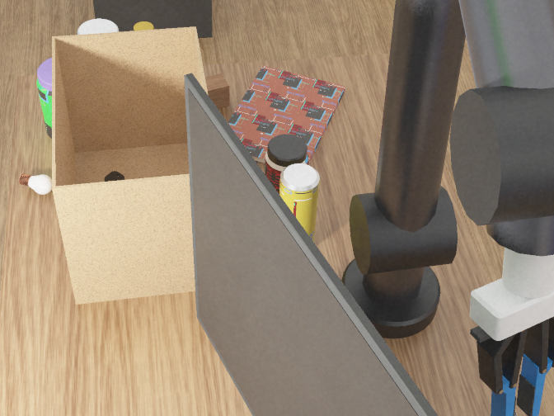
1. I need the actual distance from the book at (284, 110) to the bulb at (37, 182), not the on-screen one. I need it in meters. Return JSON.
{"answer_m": 0.41}
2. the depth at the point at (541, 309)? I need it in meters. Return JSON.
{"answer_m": 0.76}
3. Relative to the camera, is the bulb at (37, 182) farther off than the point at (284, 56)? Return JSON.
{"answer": false}
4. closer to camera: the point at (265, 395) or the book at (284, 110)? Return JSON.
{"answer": "point at (265, 395)"}
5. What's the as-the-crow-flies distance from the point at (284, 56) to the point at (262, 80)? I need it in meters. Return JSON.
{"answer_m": 1.19}
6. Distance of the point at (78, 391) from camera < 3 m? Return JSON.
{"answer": true}
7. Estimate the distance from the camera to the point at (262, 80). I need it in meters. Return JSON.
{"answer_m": 1.57}
